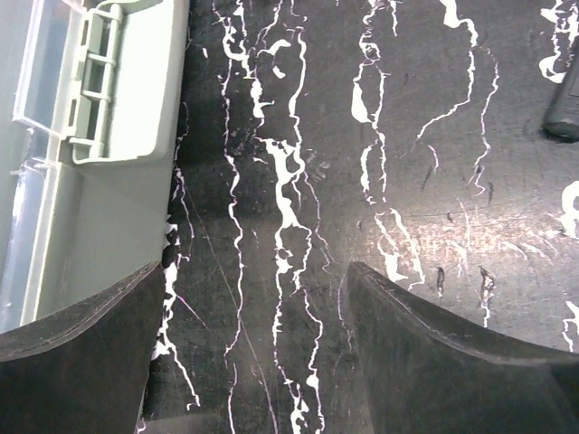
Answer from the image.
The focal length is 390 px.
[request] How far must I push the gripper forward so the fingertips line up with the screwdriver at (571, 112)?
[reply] 74mm
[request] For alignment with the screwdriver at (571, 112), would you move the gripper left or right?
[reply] Right
